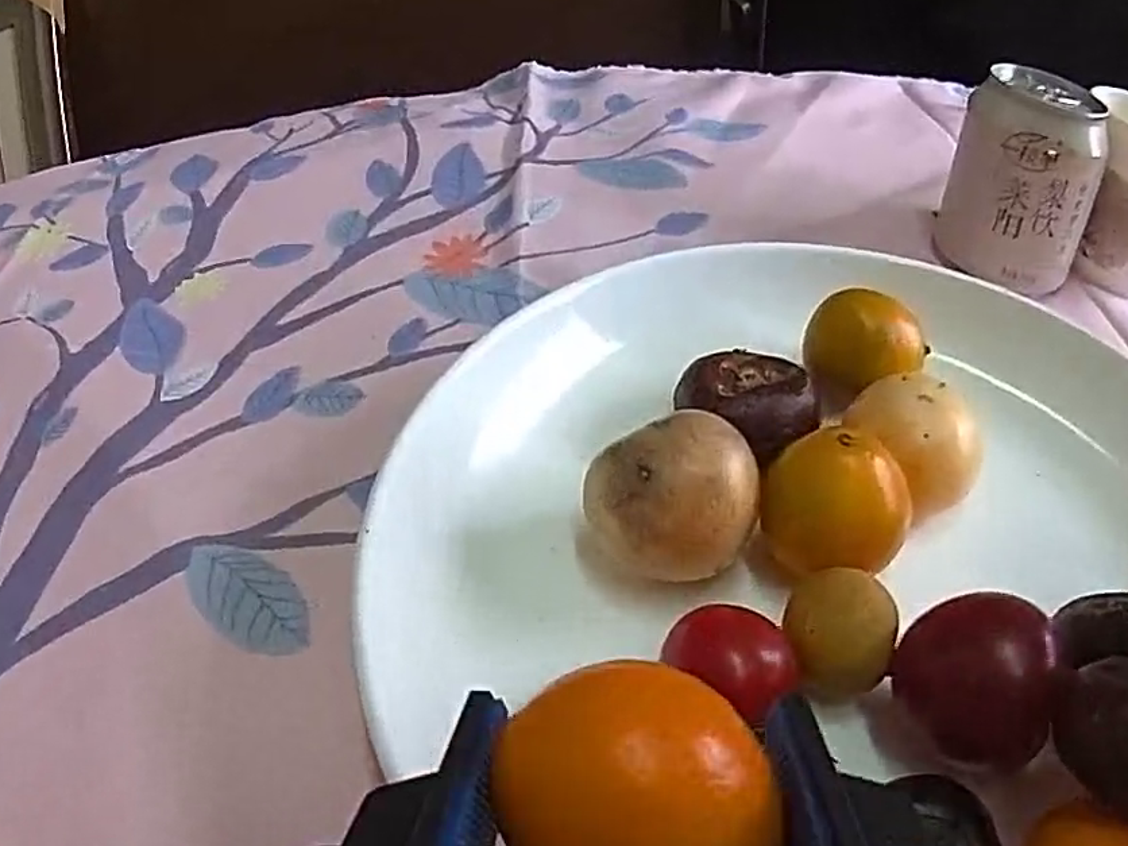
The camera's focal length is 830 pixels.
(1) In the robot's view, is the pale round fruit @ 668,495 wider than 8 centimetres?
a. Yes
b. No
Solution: b
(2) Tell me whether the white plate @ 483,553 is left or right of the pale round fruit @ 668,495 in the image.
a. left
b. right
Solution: a
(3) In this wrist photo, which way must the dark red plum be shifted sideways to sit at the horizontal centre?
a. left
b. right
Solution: a
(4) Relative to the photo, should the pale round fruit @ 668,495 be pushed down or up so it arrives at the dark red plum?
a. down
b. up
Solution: a
